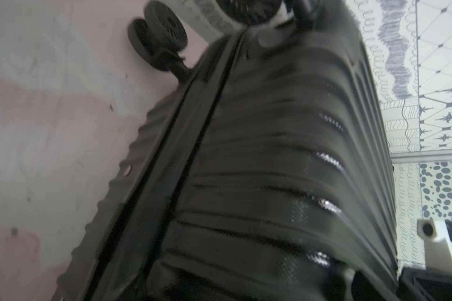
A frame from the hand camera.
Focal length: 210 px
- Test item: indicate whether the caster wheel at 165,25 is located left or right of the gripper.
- left
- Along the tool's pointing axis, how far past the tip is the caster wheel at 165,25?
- 20.5cm
